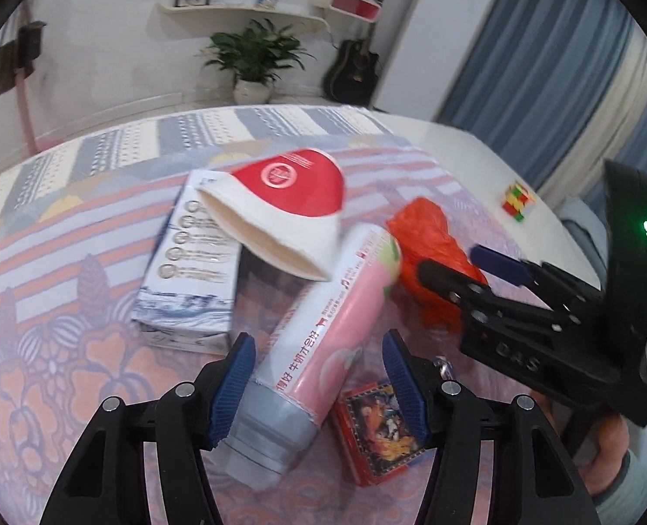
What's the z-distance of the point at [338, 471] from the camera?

Maybe 4.4 inches.

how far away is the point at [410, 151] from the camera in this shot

Around 15.1 inches.

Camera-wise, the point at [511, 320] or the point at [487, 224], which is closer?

That's the point at [511, 320].

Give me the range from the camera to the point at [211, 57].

It's roughly 41.9 inches from the lens.

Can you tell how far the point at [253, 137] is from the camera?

I'd estimate 11.6 inches.

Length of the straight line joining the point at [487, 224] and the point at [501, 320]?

11.0 inches

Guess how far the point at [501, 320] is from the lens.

Roughly 4.0 inches from the viewpoint.

